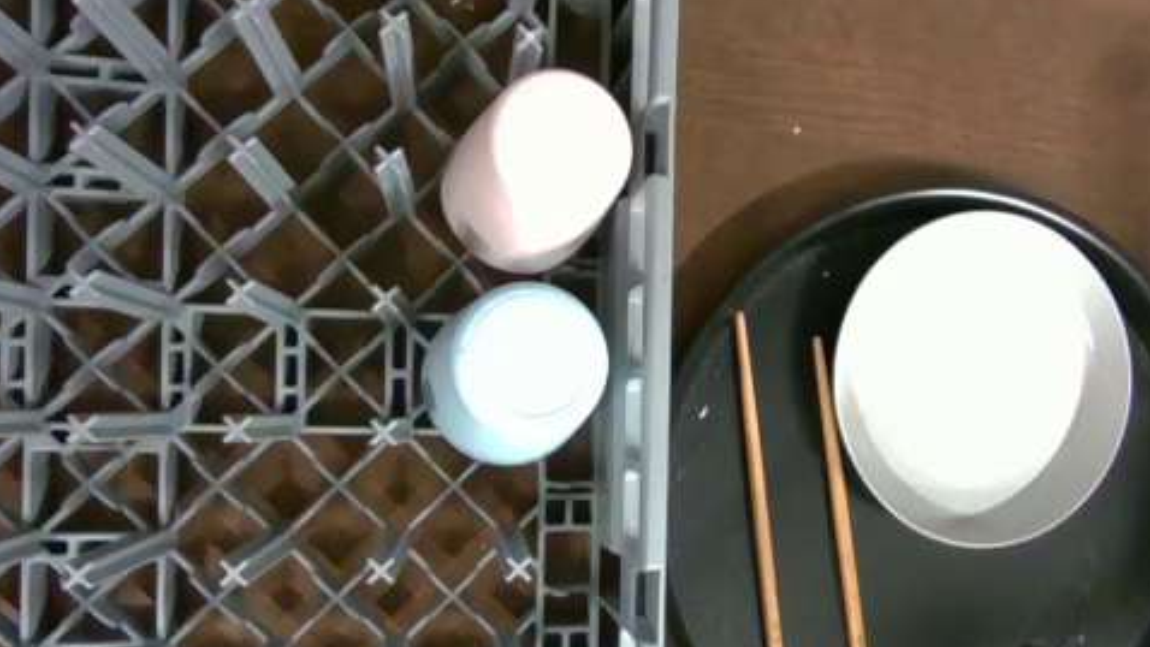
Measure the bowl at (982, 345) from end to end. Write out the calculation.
Physical size ≈ 18.9 cm
Edges: (981, 212), (981, 547)
Size in the image = 547 - 212 = 335 px
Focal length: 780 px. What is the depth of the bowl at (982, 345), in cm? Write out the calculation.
Distance = focal length · physical size / size in the image = 780 · 18.9 / 335 = 44.0 cm
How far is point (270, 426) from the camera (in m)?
0.360
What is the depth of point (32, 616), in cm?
34.3
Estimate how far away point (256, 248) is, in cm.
37.1
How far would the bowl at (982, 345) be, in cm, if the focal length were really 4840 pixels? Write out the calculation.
Distance = focal length · physical size / size in the image = 4840 · 18.9 / 335 = 273.1 cm
